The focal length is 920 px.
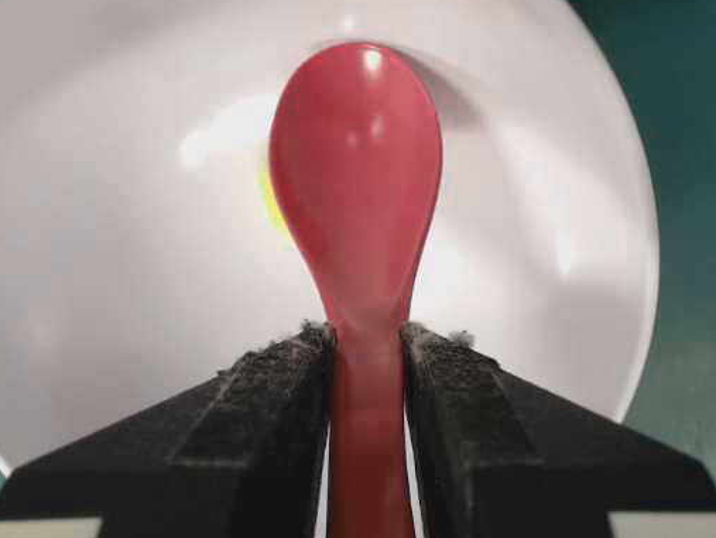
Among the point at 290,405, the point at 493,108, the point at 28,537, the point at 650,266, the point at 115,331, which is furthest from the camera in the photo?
the point at 115,331

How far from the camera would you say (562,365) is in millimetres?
198

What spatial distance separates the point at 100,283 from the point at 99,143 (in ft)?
0.113

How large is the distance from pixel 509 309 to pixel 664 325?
0.152ft

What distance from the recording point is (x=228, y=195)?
23.0 centimetres

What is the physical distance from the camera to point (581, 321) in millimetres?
194

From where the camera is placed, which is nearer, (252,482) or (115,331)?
(252,482)

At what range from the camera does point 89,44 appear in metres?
0.201

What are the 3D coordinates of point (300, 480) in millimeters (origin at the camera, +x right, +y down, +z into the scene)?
(-7, 27, 117)

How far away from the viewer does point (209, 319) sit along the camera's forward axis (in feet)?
0.781

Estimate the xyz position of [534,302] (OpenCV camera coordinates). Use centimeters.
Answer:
(4.1, 0.8, 21.1)

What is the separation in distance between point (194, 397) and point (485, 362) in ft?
0.136

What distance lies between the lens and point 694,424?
0.239m

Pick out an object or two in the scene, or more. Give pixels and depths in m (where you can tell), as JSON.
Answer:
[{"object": "bowl", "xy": [79, 212], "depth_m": 0.222}, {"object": "spoon", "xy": [359, 184]}]

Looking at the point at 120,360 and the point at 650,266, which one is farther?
the point at 120,360

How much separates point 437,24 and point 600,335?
7.2 centimetres

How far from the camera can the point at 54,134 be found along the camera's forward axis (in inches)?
8.30

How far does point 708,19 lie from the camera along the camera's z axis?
21.4cm
